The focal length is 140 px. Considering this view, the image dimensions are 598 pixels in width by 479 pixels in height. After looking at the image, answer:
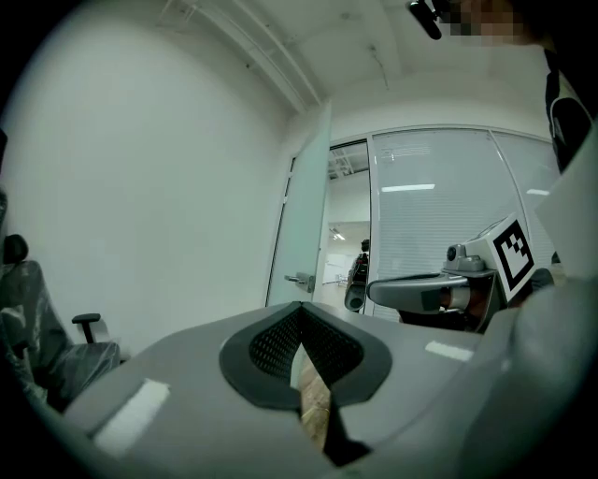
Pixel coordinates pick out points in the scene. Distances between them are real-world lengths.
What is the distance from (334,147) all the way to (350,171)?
1.169 feet

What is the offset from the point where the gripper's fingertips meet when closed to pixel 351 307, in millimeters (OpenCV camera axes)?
(354, 433, 781)

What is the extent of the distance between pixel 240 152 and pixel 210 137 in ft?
1.079

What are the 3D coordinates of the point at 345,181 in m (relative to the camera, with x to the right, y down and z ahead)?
(0.394, -0.489, 1.143)

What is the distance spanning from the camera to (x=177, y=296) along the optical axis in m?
0.812

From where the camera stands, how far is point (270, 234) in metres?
1.468

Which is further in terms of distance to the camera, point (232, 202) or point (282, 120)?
point (282, 120)

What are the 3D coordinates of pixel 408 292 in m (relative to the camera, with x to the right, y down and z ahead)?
(0.107, 0.054, 0.113)

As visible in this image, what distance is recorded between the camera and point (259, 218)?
1.440 meters

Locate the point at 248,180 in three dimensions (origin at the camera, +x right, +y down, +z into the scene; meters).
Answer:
(-0.523, -0.582, 1.326)

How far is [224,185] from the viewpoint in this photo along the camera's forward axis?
1130 mm

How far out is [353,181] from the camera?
1.099 metres

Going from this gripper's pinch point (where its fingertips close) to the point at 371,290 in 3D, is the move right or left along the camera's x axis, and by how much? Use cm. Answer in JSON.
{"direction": "right", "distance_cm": 7.3}

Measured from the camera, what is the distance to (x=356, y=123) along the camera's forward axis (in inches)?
45.19

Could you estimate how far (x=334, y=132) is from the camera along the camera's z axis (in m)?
1.273

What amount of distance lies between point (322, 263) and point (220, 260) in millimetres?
862

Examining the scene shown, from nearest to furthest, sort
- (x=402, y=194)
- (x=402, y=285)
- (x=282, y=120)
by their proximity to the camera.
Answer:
(x=402, y=285), (x=402, y=194), (x=282, y=120)

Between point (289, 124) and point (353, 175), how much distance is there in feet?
4.724

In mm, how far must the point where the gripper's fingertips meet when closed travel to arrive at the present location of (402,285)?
96

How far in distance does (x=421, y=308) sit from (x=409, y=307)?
0.012 m

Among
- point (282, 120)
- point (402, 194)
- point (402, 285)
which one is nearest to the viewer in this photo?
point (402, 285)

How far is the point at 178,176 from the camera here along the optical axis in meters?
0.806

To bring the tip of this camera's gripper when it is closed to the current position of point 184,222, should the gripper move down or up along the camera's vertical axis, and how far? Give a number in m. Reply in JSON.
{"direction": "up", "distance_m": 0.166}

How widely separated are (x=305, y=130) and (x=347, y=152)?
0.732m

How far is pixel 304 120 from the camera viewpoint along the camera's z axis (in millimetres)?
1607

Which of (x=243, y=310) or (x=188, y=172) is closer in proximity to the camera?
(x=188, y=172)
